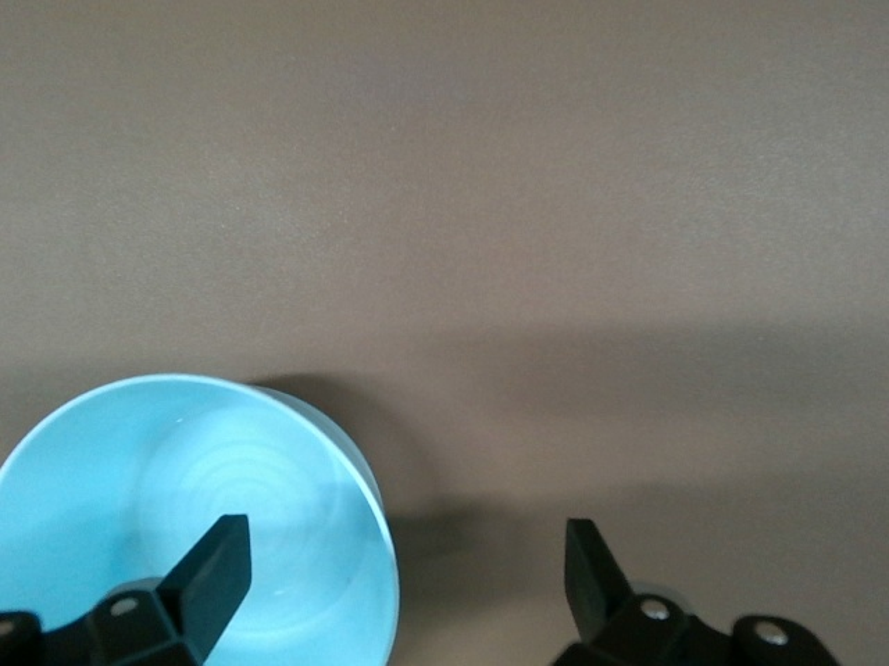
the blue bowl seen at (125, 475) side relative to gripper (left/right) - left
fingers-to-blue bowl vertical offset, gripper frame - 0.009 metres up
approach-axis distance from the fingertips to the blue bowl - 0.021 metres
